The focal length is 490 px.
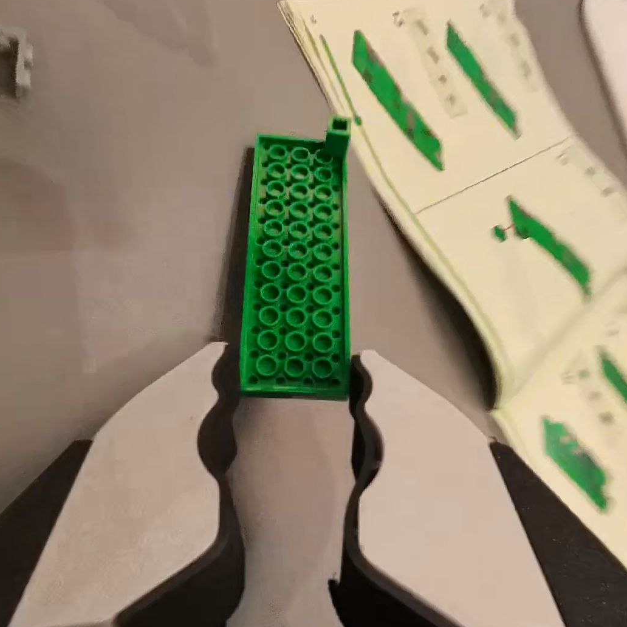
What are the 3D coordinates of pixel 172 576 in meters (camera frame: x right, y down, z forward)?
(-0.020, 0.037, 0.062)

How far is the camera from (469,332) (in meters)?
0.229

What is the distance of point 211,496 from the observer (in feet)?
0.249

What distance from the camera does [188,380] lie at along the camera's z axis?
108 millimetres

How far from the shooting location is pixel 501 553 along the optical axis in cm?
6.8

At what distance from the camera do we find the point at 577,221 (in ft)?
0.922

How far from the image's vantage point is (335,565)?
155 millimetres

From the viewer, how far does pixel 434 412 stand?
10.0 cm

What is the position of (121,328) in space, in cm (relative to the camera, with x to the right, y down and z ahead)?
(-5.6, 0.6, 14.0)

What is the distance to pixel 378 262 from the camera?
207 mm

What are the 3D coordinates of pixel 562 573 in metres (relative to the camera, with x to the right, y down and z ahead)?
(0.035, 0.037, 0.066)

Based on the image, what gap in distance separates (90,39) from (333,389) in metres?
0.131

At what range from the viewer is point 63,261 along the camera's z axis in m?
0.136
